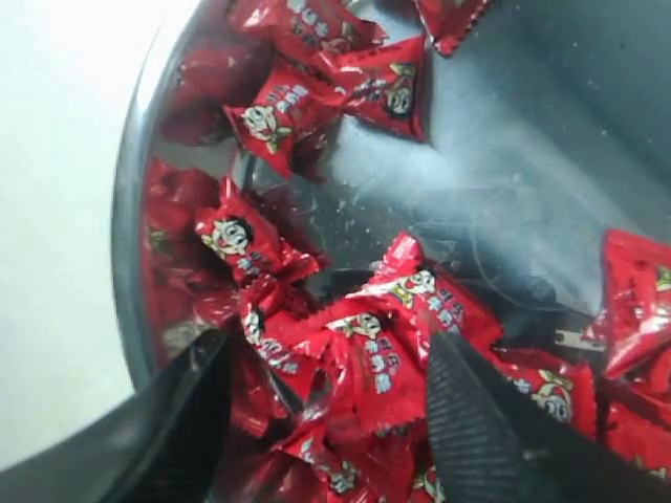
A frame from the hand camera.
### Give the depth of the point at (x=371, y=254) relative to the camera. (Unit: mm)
163 mm

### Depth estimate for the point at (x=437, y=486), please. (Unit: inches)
5.6 in

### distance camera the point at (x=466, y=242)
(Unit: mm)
155 mm

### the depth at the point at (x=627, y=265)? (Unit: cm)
13.4 cm

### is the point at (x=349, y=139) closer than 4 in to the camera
no

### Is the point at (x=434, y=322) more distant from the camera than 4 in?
yes

